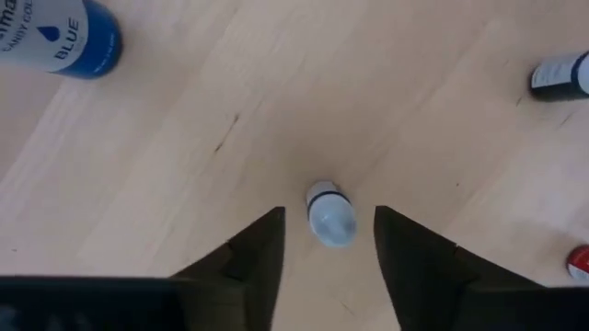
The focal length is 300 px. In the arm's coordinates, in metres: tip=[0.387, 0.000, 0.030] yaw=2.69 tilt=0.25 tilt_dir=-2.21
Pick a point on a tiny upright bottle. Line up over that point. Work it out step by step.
Tiny upright bottle: pixel (330, 212)
Spot straight below the gripper: (324, 220)
Gap right in the picture: about 0.001 m
Gap up in the picture: about 0.004 m
Picture right, in the arm's axes = (cos(yaw), sin(yaw)) = (cos(2.69), sin(2.69)) = (-0.900, 0.436)
Picture up, in the arm's axes = (-sin(yaw), cos(yaw)) = (-0.436, -0.900)
Move = gap right * picture right + gap up * picture up = 0.001 * (-0.900, 0.436) + 0.004 * (-0.436, -0.900) = (-0.003, -0.003) m
New position = tip + move = (0.387, 0.000) + (-0.003, -0.003) = (0.384, -0.003) m
Distance to move = sqrt((-0.003)^2 + (-0.003)^2) = 0.004 m
Lined up before the move (within 0.02 m)? 0.004 < 0.02, so yes
